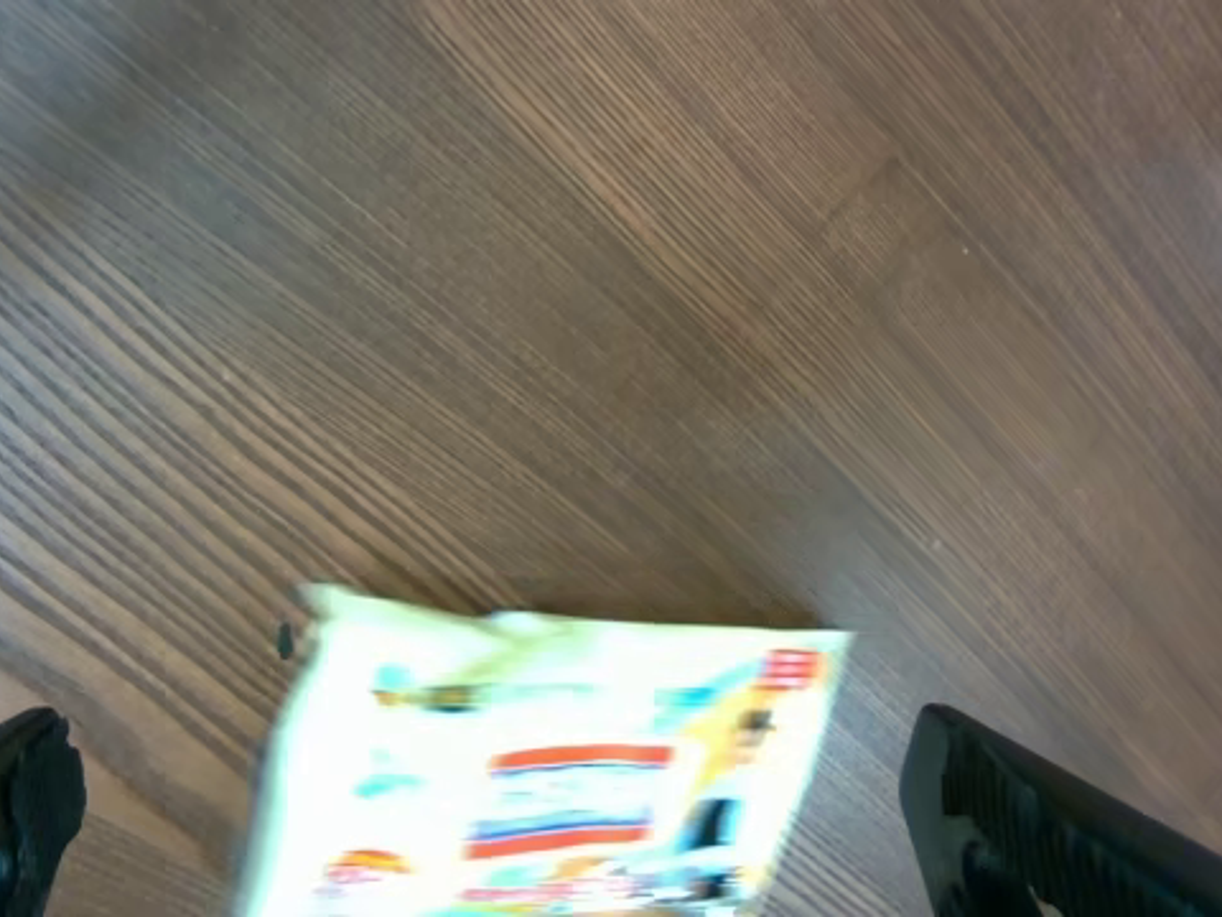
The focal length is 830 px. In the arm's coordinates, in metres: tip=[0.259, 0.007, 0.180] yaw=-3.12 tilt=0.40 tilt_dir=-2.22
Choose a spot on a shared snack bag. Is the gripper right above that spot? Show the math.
Shared snack bag: pixel (538, 762)
Spot straight below the gripper: (343, 479)
Error right in the image ≈ 0.068 m
Error up in the image ≈ -0.107 m
Image right, in the arm's axes = (cos(yaw), sin(yaw)) = (cos(-3.12), sin(-3.12)) = (-1.000, -0.022)
Image up, in the arm's axes = (-sin(yaw), cos(yaw)) = (0.022, -1.000)
Move = error right × image right + error up × image up = 0.068 × (-1.000, -0.022) + (-0.107) × (0.022, -1.000) = (-0.070, 0.106) m
Target = tip + move = (0.259, 0.007) + (-0.070, 0.106) = (0.189, 0.113) m
Length of the move = √((-0.070)² + 0.106²) = 0.127 m
Lined up (within 0.02 m)? 0.127 ≥ 0.02, so no
